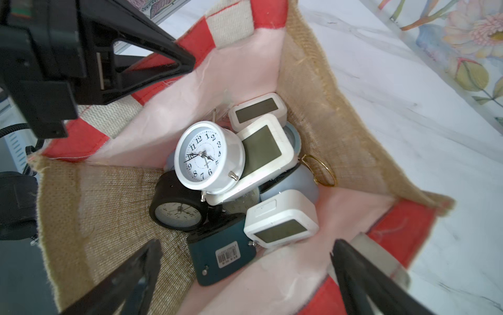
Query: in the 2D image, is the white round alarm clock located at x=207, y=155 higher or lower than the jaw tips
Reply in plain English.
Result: In the 2D image, the white round alarm clock located at x=207, y=155 appears higher than the jaw tips.
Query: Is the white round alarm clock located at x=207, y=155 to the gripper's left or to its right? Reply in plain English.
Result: To bring the tool in line with the white round alarm clock located at x=207, y=155, nudge it left.
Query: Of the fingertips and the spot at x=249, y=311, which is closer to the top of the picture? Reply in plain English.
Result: The fingertips are nearer the top of the picture than the spot at x=249, y=311.
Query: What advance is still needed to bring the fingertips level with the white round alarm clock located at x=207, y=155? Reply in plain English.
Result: The forward distance from the fingertips along the tool axis to the white round alarm clock located at x=207, y=155 is 0.116 metres.
